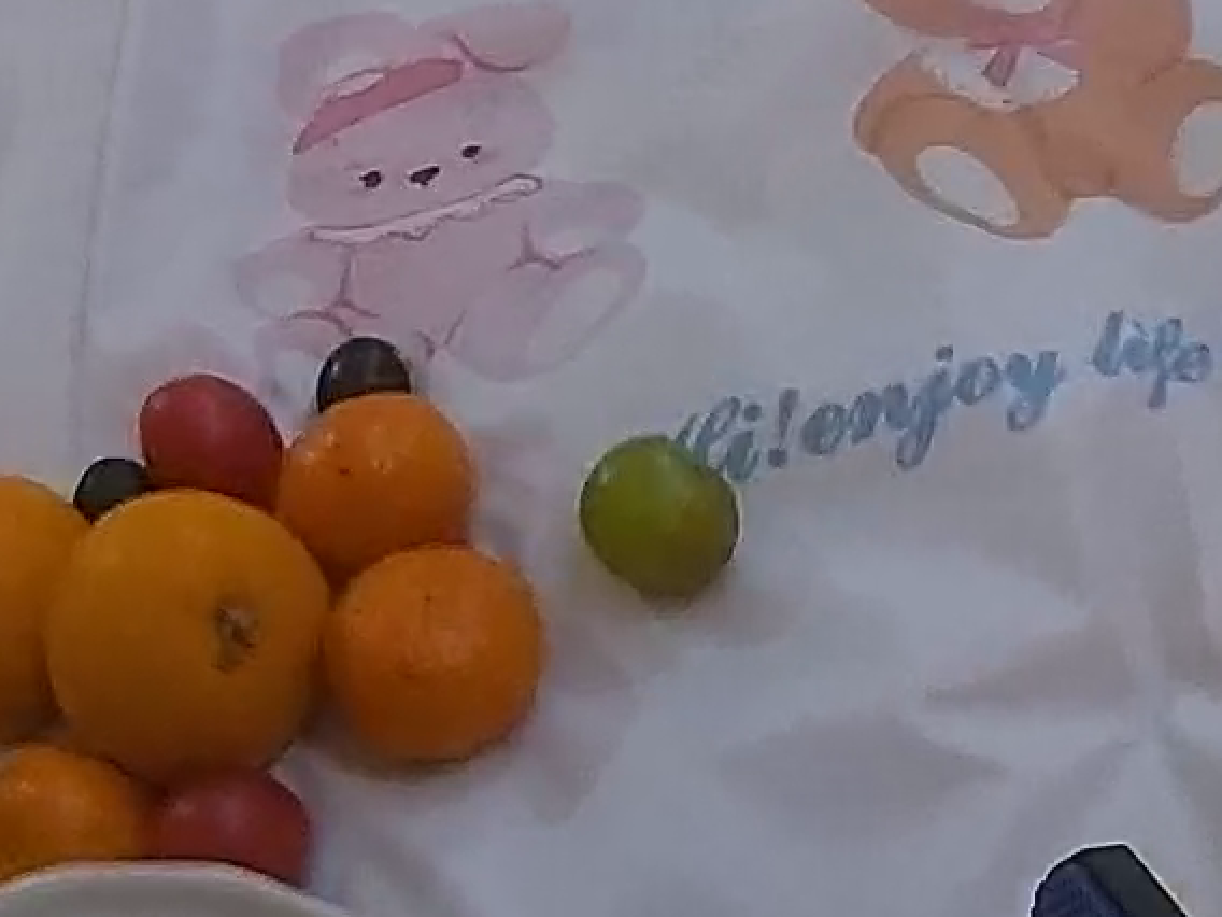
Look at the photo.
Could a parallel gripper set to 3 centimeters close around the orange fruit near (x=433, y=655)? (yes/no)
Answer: No
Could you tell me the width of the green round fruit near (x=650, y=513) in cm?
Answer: 3.4 centimeters wide.
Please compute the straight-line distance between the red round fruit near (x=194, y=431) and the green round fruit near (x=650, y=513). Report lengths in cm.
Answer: roughly 11.3 centimeters
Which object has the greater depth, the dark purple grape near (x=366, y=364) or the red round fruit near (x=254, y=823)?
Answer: Probably the dark purple grape.
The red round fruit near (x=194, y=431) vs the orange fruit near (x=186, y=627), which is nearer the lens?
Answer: The orange fruit is closer.
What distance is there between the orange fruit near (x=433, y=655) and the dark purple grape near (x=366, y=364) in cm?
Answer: About 9.3 centimeters.
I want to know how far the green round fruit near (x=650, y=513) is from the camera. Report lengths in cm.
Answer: 26.5 centimeters from the camera.
